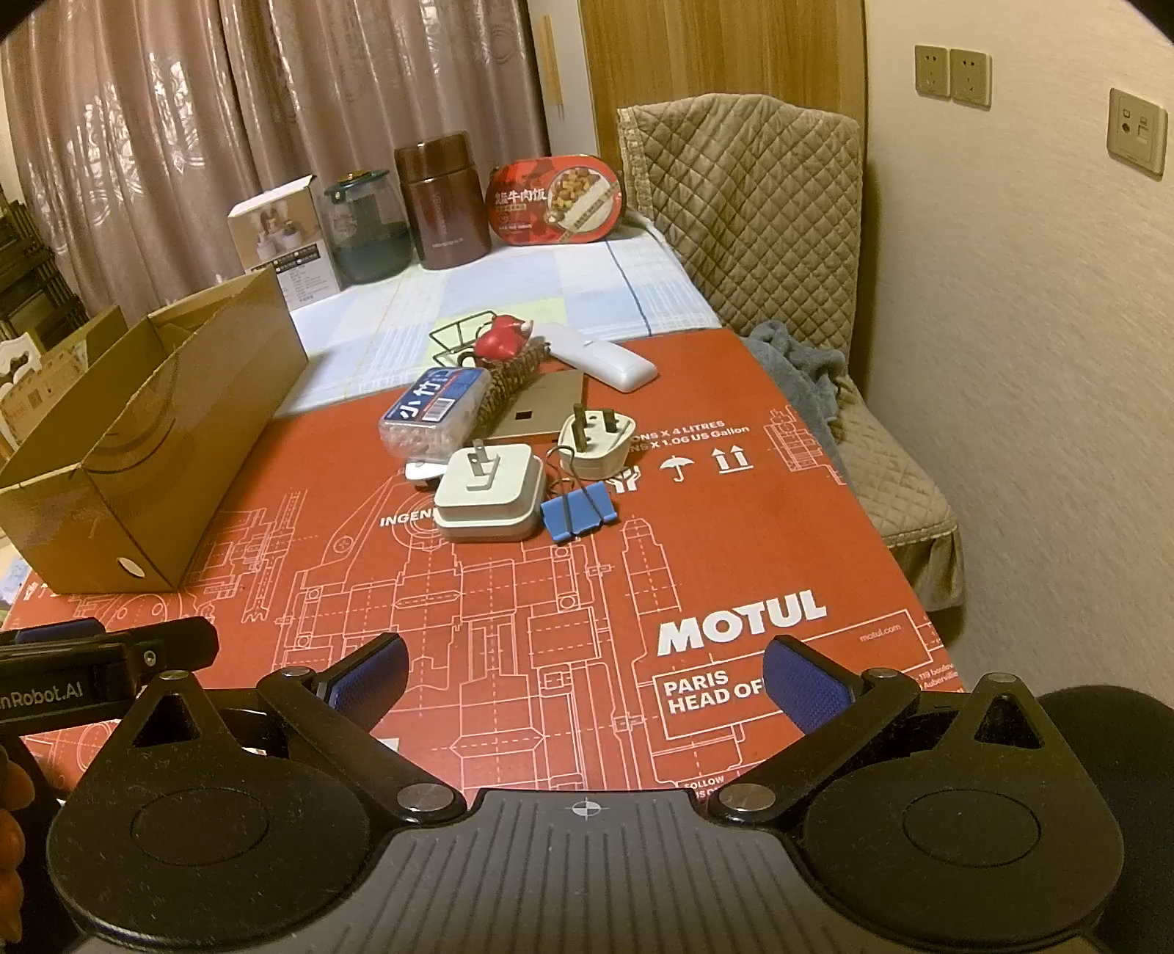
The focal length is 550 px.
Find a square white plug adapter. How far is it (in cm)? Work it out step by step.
Pixel: (491, 488)
Edge pixels: (437, 488), (542, 495)
Apparent span = √((542 - 437)² + (495 - 488)²) = 105 px
Real span ≈ 6.5 cm
Distance from the camera = focal length × real span / apparent span = 550 × 6.5 / 105 = 34.0 cm
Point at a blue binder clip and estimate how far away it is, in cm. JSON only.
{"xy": [577, 511], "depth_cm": 32.5}
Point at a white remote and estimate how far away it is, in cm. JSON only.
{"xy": [609, 362], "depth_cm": 43.6}
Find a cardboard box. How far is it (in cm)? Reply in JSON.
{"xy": [152, 461], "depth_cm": 31.5}
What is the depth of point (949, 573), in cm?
72.0
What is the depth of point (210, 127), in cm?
107.5
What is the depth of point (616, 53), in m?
0.620
